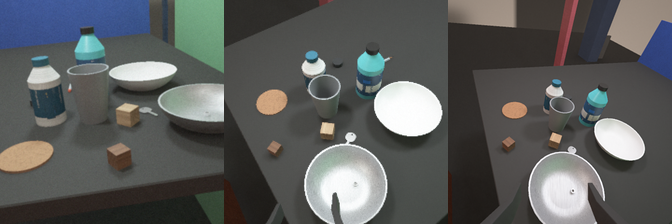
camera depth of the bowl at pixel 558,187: 34 cm
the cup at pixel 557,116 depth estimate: 41 cm
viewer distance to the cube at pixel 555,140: 41 cm
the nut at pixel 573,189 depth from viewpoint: 34 cm
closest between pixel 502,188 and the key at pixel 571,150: pixel 502,188
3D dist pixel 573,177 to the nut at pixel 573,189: 3 cm
